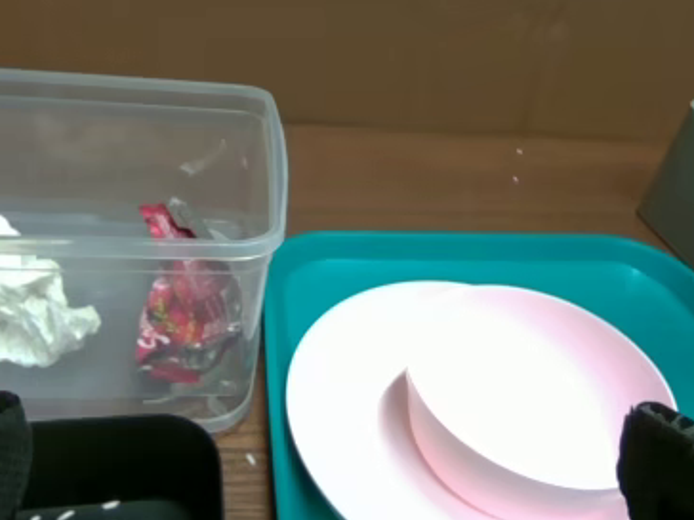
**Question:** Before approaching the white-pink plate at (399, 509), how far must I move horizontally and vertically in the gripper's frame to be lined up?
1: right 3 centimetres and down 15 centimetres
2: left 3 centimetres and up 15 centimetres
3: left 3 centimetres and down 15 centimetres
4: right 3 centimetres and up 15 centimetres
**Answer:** 1

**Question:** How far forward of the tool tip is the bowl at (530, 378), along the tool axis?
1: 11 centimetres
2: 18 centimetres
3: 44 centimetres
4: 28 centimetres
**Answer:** 2

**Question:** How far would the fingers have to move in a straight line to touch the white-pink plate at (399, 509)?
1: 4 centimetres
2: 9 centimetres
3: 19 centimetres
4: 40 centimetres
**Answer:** 3

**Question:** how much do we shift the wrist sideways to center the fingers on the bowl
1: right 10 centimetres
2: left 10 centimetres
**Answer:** 1

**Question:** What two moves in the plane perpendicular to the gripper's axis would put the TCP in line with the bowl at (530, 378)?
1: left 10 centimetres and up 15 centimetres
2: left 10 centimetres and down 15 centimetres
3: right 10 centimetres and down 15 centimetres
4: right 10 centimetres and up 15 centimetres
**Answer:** 3

